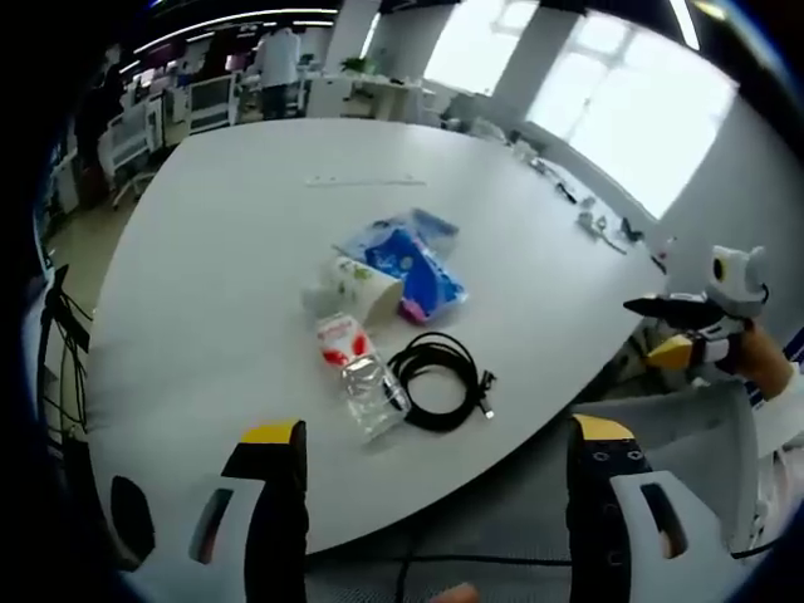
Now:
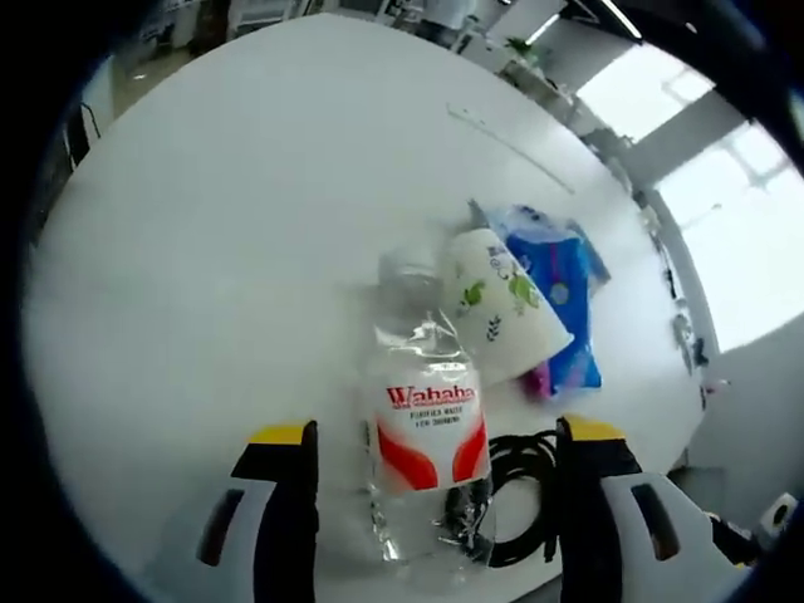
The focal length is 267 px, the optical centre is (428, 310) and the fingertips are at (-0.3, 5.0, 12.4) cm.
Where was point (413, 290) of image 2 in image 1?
[315, 300]
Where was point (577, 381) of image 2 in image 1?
[441, 301]
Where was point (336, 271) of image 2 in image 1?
[276, 315]
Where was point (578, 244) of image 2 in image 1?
[400, 230]
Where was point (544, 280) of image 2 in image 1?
[396, 260]
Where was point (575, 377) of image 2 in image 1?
[440, 300]
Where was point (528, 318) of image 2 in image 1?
[367, 284]
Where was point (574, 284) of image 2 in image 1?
[413, 252]
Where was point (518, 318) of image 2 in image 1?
[363, 287]
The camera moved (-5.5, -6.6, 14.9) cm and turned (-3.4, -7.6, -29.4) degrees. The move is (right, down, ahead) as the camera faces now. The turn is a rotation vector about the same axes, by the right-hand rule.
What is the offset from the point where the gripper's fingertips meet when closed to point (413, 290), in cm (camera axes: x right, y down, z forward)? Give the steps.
Same point in image 1: (315, 300)
Lens distortion: too large to triangulate
Depth ≈ 13.7 cm
Right of the camera = (x - centre x) * depth / focal length = (413 - 428) * 13.7 / 267 = -0.8 cm
Down from the camera = (y - centre y) * depth / focal length = (290 - 310) * 13.7 / 267 = -1.0 cm
Offset = (right, down, depth) - fingertips = (-0.8, -1.0, 13.7) - (-0.3, 5.0, 12.4) = (-0.5, -6.0, 1.3) cm
Is that point where the fingertips would close? no
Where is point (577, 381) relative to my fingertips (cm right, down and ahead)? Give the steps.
Same point in image 1: (441, 301)
Lens distortion: too large to triangulate
Depth ≈ 19.4 cm
Right of the camera ≈ 12.5 cm
Down from the camera ≈ 6.0 cm
Offset = (right, down, depth) - fingertips = (12.5, 6.0, 19.4) - (-0.3, 5.0, 12.4) = (12.8, 1.0, 7.0) cm
Is that point where the fingertips would close? no
